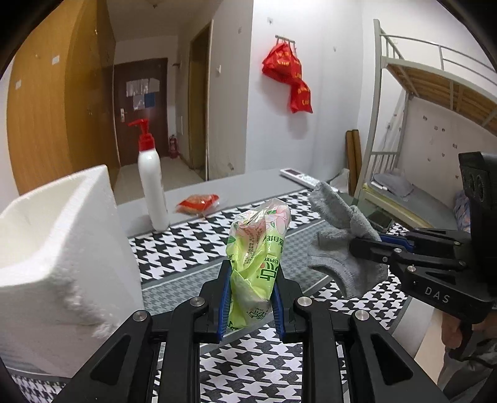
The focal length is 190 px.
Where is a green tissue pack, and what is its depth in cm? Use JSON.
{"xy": [258, 257], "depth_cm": 10.3}
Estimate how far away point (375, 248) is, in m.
0.138
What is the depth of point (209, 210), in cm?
37.8
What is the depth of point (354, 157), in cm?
203.7
